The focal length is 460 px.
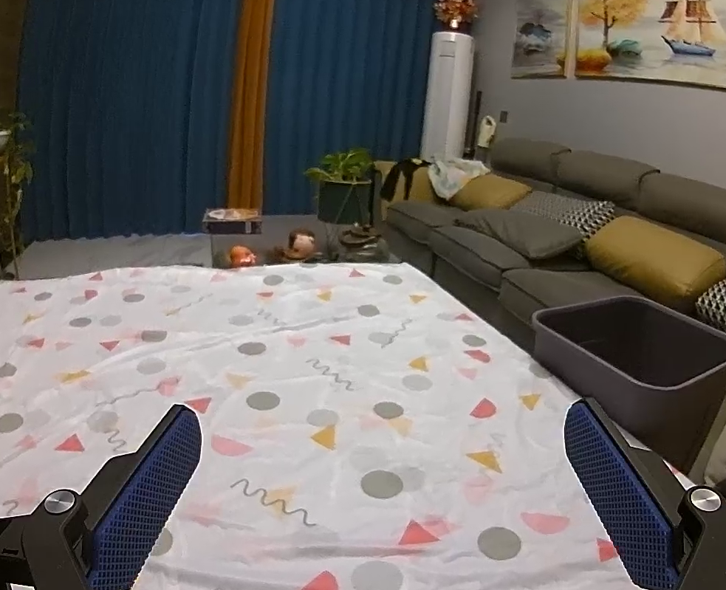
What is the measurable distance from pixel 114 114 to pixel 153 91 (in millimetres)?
332

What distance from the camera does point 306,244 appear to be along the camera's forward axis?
1552mm

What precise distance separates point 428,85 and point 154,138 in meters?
2.183

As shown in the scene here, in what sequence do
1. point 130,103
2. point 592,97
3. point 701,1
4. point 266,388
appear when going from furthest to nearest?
1. point 130,103
2. point 592,97
3. point 701,1
4. point 266,388

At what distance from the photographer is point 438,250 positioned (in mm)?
2326

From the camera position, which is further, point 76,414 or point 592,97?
point 592,97

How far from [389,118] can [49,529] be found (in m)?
3.756

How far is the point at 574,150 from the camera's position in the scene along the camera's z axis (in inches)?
96.78

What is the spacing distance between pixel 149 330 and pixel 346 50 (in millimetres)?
3290

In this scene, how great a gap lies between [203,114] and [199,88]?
8.08 inches

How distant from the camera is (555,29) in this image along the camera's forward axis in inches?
99.22

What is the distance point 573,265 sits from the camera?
1.977 meters

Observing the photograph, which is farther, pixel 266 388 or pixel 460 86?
pixel 460 86

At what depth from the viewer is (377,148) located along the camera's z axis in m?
3.551

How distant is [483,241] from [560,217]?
1.455 ft

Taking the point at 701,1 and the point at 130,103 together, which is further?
the point at 130,103

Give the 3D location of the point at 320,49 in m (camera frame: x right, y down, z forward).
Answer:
(-0.342, -1.882, 3.101)

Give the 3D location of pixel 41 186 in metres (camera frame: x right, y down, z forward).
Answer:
(-2.411, -0.786, 2.666)

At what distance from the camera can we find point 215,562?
244mm

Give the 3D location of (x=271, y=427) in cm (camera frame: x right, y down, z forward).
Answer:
(-8.3, 11.9, 38.8)

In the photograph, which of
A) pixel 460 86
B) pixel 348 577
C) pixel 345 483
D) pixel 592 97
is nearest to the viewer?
pixel 348 577

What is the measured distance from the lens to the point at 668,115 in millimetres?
1858

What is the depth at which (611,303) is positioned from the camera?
1.976 feet
